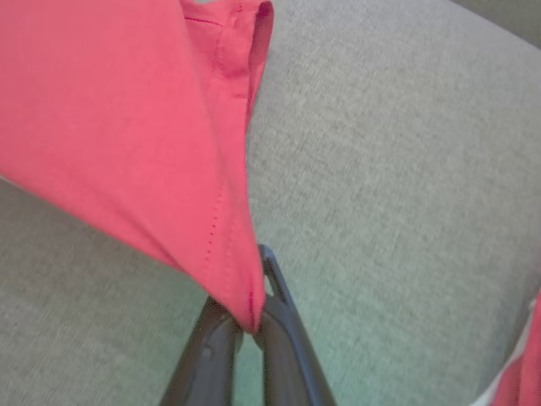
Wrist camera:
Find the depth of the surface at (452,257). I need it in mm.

152 mm

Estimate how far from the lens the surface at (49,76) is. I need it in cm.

12.6 cm

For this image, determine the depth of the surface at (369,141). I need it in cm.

16.5 cm

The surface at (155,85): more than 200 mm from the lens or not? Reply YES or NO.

NO

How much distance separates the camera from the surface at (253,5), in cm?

16.0 cm

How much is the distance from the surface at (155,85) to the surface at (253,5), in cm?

6.8 cm

